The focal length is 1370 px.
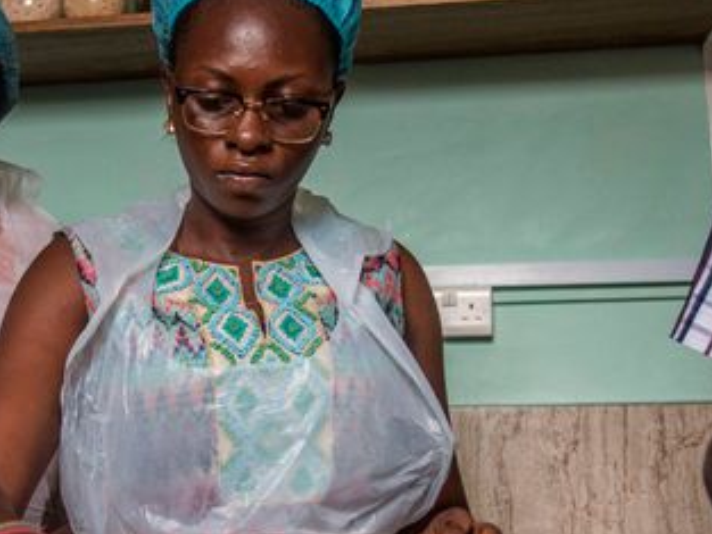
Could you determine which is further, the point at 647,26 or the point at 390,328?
the point at 647,26

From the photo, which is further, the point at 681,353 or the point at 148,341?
the point at 681,353

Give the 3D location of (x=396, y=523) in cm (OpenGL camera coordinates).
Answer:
(5, -30, -159)

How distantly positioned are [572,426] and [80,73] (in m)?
1.30

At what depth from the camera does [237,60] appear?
4.99 ft

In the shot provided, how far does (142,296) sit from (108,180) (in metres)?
1.55

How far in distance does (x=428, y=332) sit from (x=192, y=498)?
39 centimetres

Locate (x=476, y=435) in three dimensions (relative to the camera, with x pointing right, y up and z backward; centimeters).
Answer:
(25, -35, -281)

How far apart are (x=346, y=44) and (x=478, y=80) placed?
4.37 feet

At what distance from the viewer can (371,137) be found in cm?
297

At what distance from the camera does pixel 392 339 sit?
1.60m

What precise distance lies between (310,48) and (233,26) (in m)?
0.09

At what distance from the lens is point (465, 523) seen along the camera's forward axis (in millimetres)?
1506

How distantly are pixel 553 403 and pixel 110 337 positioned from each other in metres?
1.48

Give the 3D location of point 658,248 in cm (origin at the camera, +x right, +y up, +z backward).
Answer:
(62, 3, -286)

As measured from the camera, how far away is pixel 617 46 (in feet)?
9.65

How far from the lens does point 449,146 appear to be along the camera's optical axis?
295 centimetres

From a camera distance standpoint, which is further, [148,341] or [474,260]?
[474,260]

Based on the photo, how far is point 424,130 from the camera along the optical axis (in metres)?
2.96

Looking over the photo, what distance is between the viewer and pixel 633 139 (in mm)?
2912

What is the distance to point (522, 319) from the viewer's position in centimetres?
287
